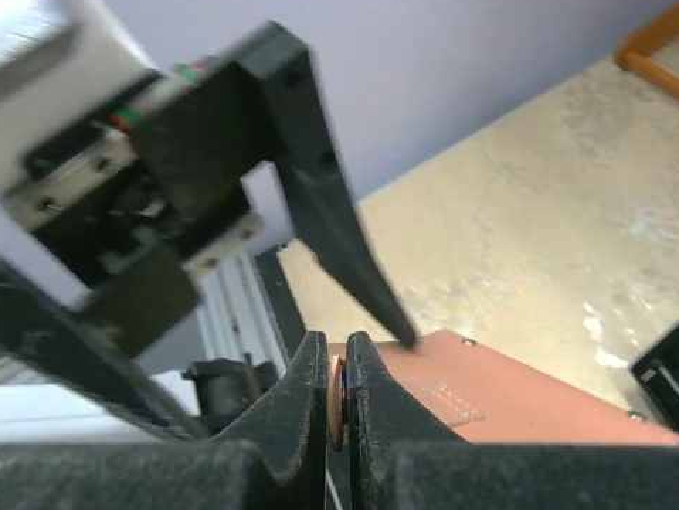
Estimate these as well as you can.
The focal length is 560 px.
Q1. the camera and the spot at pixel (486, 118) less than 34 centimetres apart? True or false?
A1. false

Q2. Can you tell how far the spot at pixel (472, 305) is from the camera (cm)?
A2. 57.4

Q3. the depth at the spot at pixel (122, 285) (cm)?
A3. 19.4

